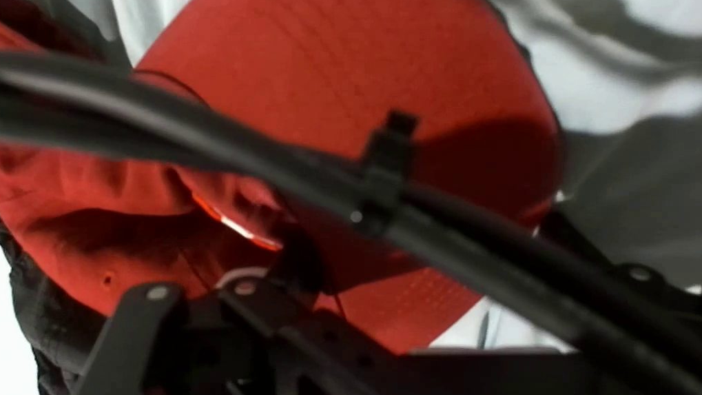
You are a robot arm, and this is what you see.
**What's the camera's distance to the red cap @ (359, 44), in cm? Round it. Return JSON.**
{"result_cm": 12}

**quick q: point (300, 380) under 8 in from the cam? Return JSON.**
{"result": true}

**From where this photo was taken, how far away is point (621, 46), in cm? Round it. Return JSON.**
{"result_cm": 12}

